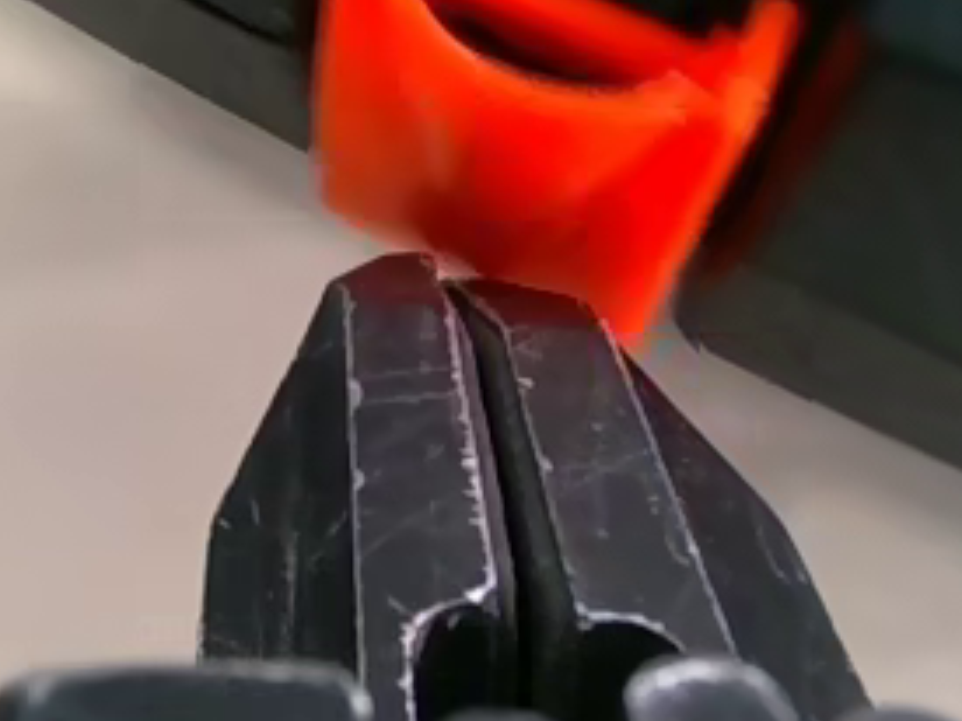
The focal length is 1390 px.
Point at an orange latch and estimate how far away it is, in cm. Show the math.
Location: (547, 120)
Endpoints: (319, 6), (732, 179)
Size in pixels = sqrt((732 - 319)**2 + (179 - 6)**2) = 448 px
True size ~ 2.9 cm
Distance = focal length * true size / size in pixels = 1390 * 2.9 / 448 = 9.0 cm
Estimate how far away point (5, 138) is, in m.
0.144
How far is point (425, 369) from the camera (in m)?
0.080
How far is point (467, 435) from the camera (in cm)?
7.2
